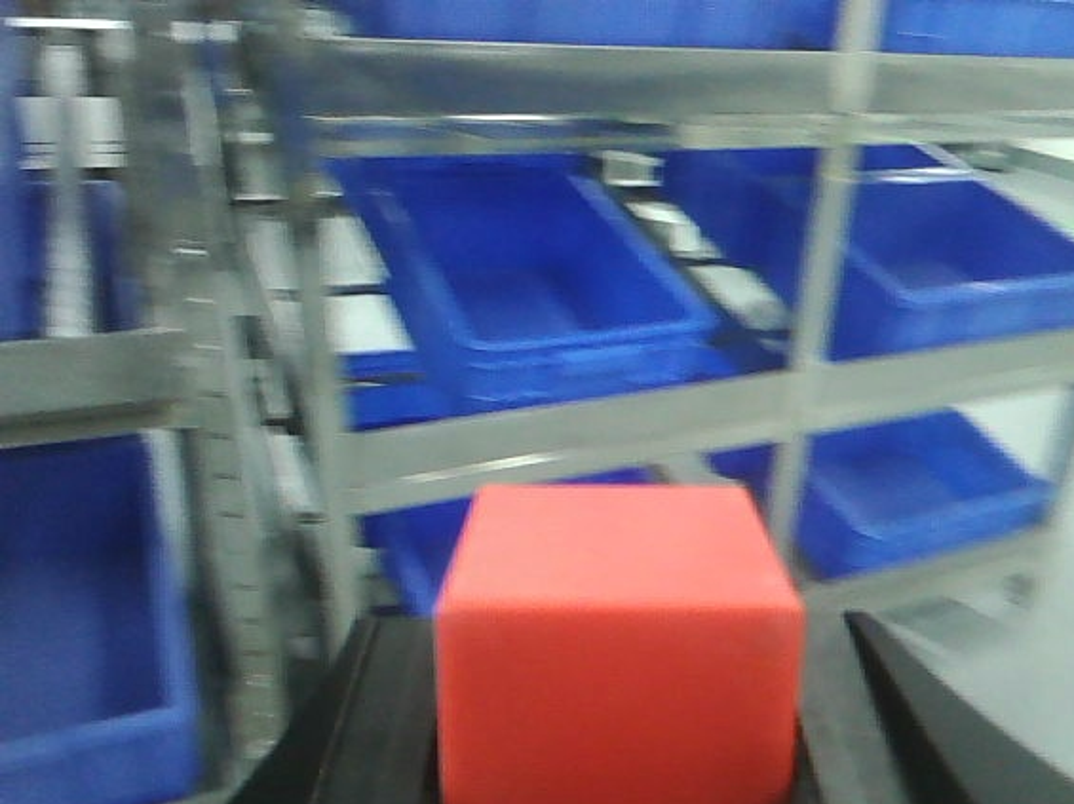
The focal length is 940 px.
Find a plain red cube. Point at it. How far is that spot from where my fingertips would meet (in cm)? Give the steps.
Where the fingertips would meet: pixel (606, 657), depth ≈ 12.0 cm
Plain red cube: pixel (620, 685), depth ≈ 8.7 cm
Forward = object depth - fingertip depth = 8.7 - 12.0 = -3.3 cm
Right of the fingertips ≈ 0.1 cm
Down from the fingertips ≈ -0.6 cm
Distance = √(forward² + right² + down²) = √((-3.3)² + 0.1² + (-0.6)²) = 3.4 cm
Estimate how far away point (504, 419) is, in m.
1.04
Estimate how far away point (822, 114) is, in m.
1.07
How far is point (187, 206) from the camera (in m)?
0.77
